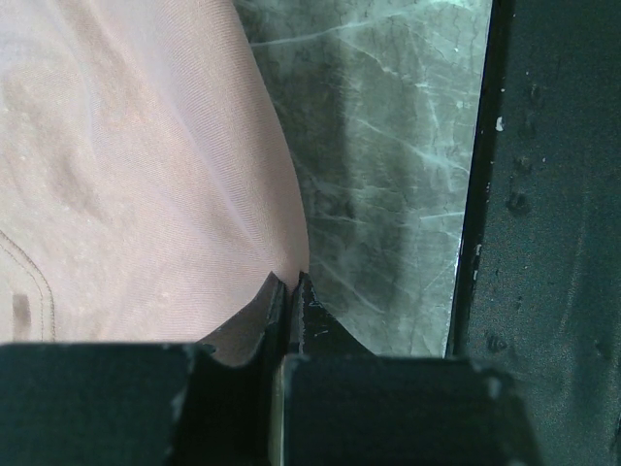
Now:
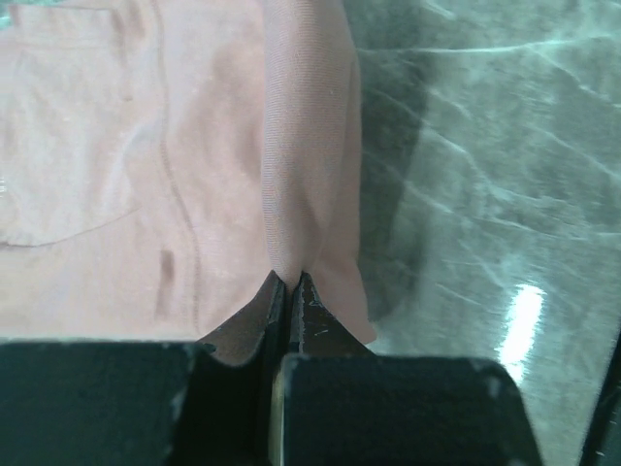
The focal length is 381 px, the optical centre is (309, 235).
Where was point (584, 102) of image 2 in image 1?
[389, 85]
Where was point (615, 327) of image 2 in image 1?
[448, 308]
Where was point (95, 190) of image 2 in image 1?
out of view
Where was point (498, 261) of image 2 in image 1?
[335, 258]
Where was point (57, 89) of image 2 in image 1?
out of view
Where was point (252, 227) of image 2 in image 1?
[94, 258]
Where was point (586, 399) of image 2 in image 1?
hidden
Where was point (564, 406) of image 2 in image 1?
hidden
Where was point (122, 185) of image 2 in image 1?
out of view
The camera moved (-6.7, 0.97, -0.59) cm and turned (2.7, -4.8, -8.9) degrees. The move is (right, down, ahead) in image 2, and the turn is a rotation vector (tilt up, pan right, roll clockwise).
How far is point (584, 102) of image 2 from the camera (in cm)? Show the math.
Same point in image 1: (389, 85)
Lens distortion: small
Without the rotation = (389, 85) rotated by (-2.7, 4.8, 8.9) degrees = (443, 119)
Shift in x = 443 - 584 = -141 px
Pixels from centre = 443 - 309 = 134 px
Depth = (focal length * move right - pixels from centre * move ahead) / shift = (381 * (-6.7) - 134 * (-0.59)) / (-141) = (-2552.7 - (-79.06)) / (-141) = -2473.64 / (-141) = 17.5 cm
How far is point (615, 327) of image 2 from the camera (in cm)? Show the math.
Same point in image 1: (448, 308)
Lens distortion: small
Without the rotation = (448, 308) rotated by (-2.7, 4.8, 8.9) degrees = (472, 354)
Shift in x = 472 - 615 = -143 px
Pixels from centre = 472 - 309 = 163 px
Depth = (focal length * move right - pixels from centre * move ahead) / shift = (381 * (-6.7) - 163 * (-0.59)) / (-143) = (-2552.7 - (-96.17)) / (-143) = -2456.53 / (-143) = 17.2 cm
